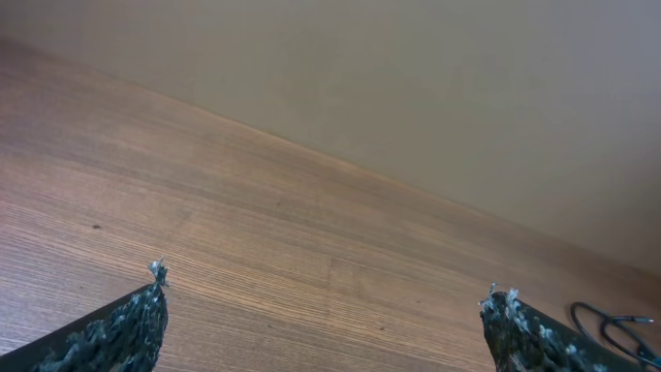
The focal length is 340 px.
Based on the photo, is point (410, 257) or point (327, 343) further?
point (410, 257)

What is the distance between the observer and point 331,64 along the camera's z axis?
55.8 centimetres

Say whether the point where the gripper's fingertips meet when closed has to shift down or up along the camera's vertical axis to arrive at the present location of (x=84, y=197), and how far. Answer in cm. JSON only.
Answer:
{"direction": "up", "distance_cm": 2.3}

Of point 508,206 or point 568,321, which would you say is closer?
point 568,321

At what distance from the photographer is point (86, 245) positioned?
27.9 cm

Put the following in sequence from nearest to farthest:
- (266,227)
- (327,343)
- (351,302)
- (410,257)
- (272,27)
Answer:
(327,343), (351,302), (266,227), (410,257), (272,27)

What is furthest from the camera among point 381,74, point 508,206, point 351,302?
point 508,206

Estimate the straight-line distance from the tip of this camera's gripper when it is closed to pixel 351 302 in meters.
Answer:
0.260

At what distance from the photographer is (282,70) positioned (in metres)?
0.563

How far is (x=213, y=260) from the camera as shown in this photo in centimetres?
31.8

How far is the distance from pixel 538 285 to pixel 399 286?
10.91 inches

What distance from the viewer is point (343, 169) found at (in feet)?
1.968

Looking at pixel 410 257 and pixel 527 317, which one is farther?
pixel 410 257

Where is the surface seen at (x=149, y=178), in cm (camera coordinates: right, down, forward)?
(-20.8, -1.0, 38.1)

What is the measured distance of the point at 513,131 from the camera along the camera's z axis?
24.14 inches

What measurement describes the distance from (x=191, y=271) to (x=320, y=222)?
0.590 ft

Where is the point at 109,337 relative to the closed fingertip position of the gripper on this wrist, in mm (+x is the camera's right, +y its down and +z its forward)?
(-47, -2, -24)

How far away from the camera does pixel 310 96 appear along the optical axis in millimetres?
584

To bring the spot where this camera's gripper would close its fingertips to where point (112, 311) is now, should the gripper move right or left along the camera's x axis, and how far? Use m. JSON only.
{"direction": "left", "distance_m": 0.048}

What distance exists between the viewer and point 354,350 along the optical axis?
294mm

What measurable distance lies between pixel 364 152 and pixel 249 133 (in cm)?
21.2

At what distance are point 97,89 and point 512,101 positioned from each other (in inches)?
26.78

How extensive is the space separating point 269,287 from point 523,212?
601mm

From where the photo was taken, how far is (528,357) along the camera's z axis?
0.254ft

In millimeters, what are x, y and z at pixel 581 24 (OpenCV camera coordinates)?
(397, -258, 525)

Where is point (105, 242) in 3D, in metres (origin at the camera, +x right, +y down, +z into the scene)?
(-0.196, 0.048, 0.289)

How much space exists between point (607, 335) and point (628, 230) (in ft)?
1.235
